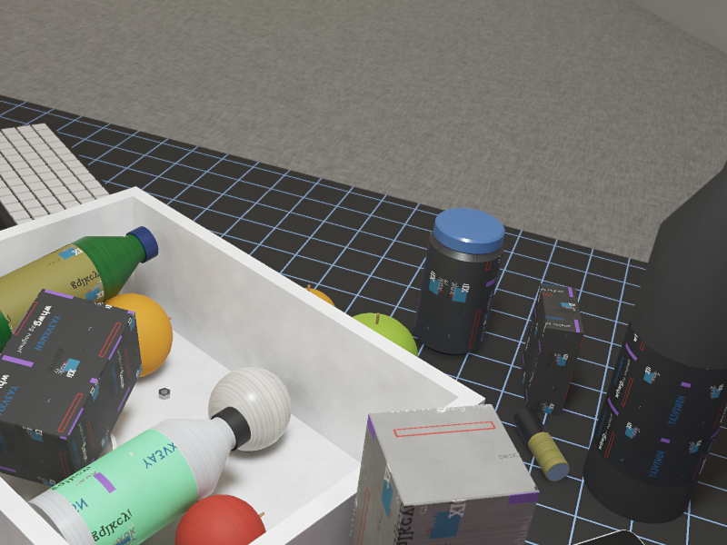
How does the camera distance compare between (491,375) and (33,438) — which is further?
(491,375)

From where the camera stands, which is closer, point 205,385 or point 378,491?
point 378,491

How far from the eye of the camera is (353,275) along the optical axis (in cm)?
102.8

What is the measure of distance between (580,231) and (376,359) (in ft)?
6.353

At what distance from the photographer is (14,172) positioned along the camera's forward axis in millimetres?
1102

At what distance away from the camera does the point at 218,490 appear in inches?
28.99

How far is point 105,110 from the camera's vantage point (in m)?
2.878

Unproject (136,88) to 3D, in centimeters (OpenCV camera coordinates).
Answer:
(-71.9, -58.4, 304.8)

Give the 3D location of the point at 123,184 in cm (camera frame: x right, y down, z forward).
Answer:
(-28.6, -10.4, 114.2)

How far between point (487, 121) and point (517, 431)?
241.5cm

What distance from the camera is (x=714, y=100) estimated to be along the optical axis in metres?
3.589

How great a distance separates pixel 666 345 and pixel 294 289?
0.944 feet

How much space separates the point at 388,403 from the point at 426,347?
206mm

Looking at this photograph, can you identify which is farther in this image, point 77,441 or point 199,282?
point 199,282

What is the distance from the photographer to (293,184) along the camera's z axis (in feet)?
3.914

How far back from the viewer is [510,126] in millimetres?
3136

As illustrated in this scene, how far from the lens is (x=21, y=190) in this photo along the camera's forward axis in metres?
1.068
